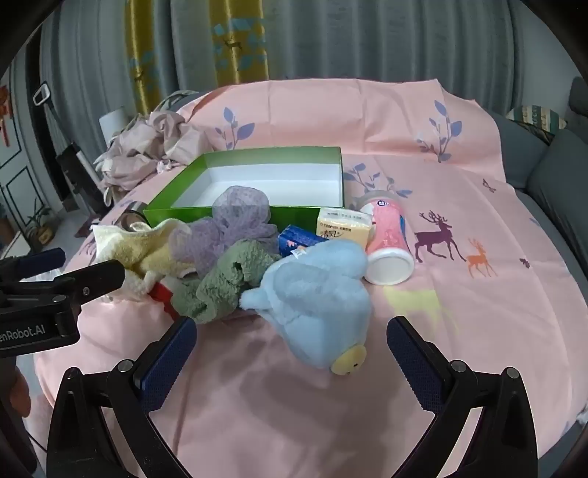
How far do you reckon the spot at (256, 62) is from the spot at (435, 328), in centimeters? approx. 108.7 centimeters
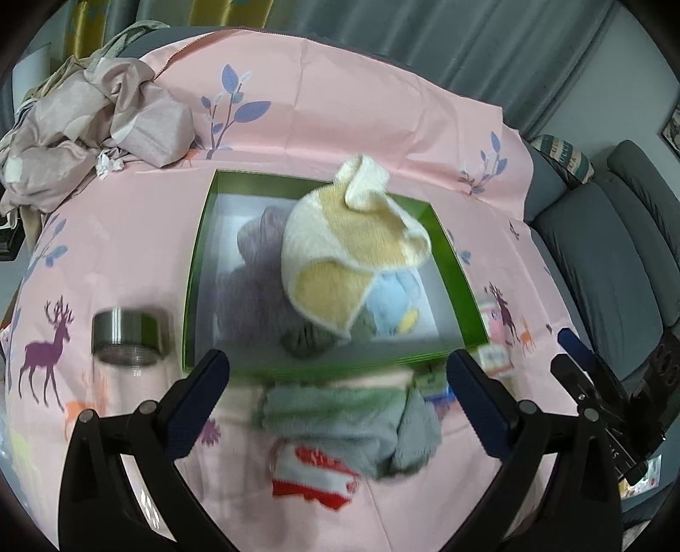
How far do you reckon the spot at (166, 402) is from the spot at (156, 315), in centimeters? approx. 17.1 centimeters
